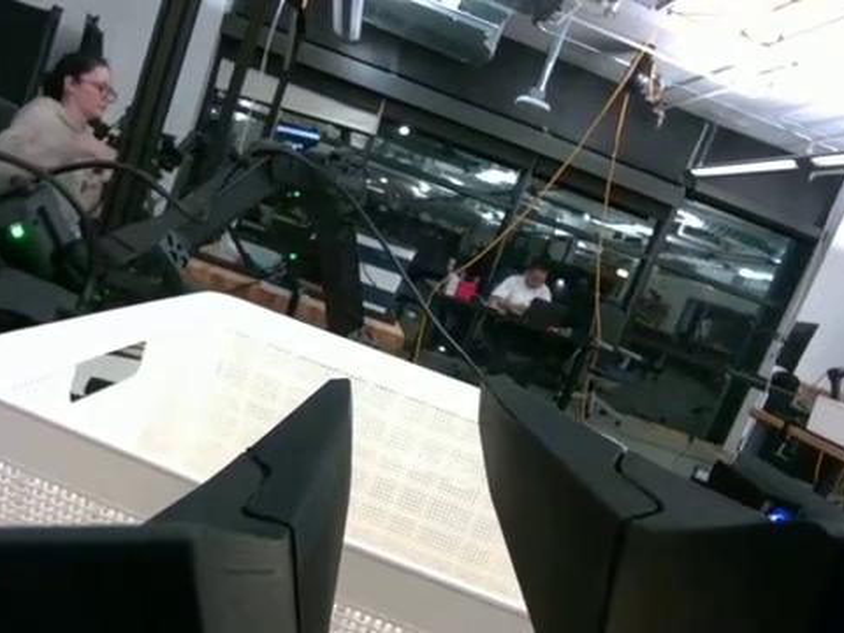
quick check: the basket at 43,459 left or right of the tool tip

left

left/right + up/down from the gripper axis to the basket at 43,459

13.6 cm to the left, then 7.1 cm down

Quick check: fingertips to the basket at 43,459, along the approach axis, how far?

~8.7 cm

